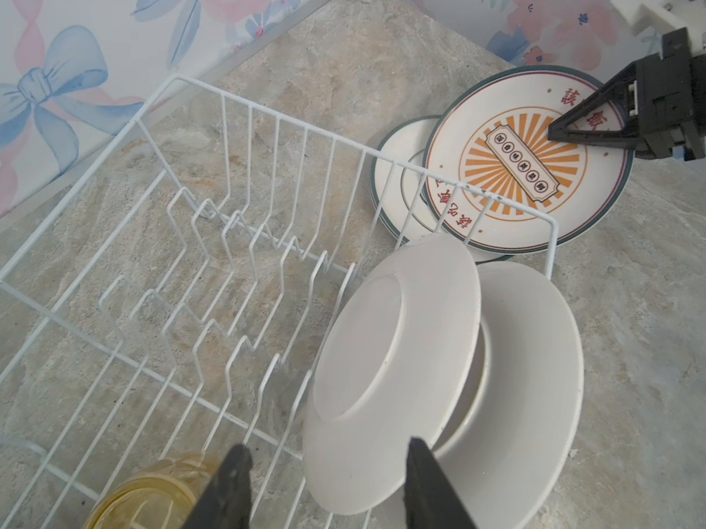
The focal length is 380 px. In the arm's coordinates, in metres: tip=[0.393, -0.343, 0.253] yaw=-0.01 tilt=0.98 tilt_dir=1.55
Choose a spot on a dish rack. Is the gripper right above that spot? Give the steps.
Dish rack: pixel (169, 295)
Spot straight below the gripper: (314, 472)
Gap right in the picture ≈ -0.135 m
Gap up in the picture ≈ 0.138 m
Picture right, in the arm's axes = (cos(yaw), sin(yaw)) = (cos(-0.01), sin(-0.01)) = (1.000, -0.010)
Picture up, in the arm's axes = (-sin(yaw), cos(yaw)) = (0.010, 1.000)
Move = gap right * picture right + gap up * picture up = -0.135 * (1.000, -0.010) + 0.138 * (0.010, 1.000) = (-0.134, 0.139) m
New position = tip + move = (0.393, -0.343) + (-0.134, 0.139) = (0.259, -0.204) m
Length of the move = sqrt((-0.134)^2 + 0.139^2) = 0.193 m
Lined up (within 0.02 m)? 0.193 >= 0.02, so no
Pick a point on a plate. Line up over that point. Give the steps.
Plate: pixel (490, 146)
Spot straight below the gripper: (314, 472)
Gap right in the picture ≈ 0.180 m
Gap up in the picture ≈ 0.269 m
Picture right, in the arm's axes = (cos(yaw), sin(yaw)) = (cos(-0.01), sin(-0.01)) = (1.000, -0.010)
Picture up, in the arm's axes = (-sin(yaw), cos(yaw)) = (0.010, 1.000)
Move = gap right * picture right + gap up * picture up = 0.180 * (1.000, -0.010) + 0.269 * (0.010, 1.000) = (0.183, 0.267) m
New position = tip + move = (0.393, -0.343) + (0.183, 0.267) = (0.576, -0.076) m
Length of the move = sqrt(0.183^2 + 0.267^2) = 0.324 m
Lined up to begin with (within 0.02 m)? 0.324 >= 0.02, so no
